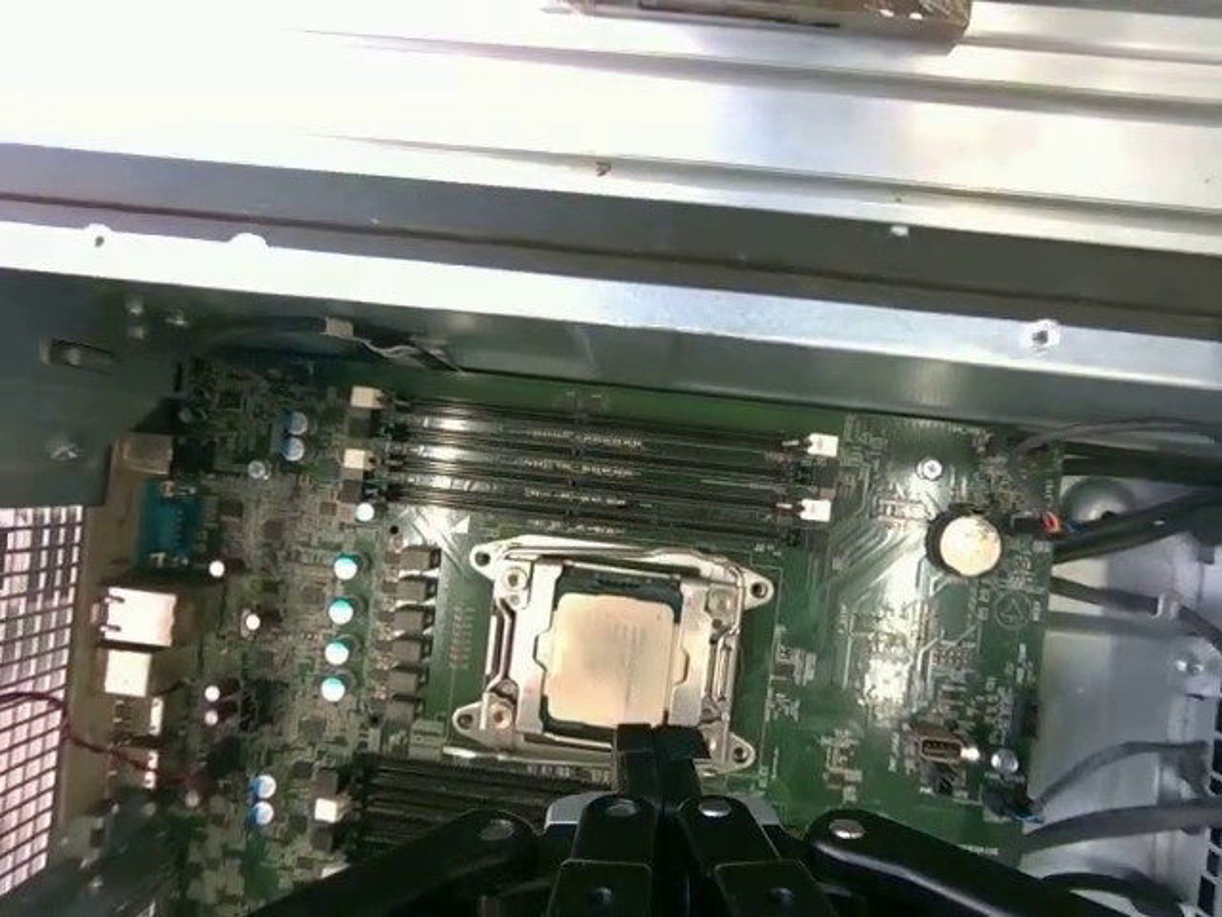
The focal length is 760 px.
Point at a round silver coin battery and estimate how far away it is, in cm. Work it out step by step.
Location: (967, 545)
Opposite edges: (925, 542), (1003, 542)
Size in pixels = 1003 − 925 = 78 px
Actual size ≈ 2.4 cm
Distance = focal length × actual size ÷ size in pixels = 760 × 2.4 ÷ 78 = 23.4 cm
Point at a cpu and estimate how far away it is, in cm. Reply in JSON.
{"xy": [613, 660], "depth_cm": 25.1}
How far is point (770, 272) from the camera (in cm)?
10.8
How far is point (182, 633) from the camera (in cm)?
24.5
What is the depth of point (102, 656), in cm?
23.8
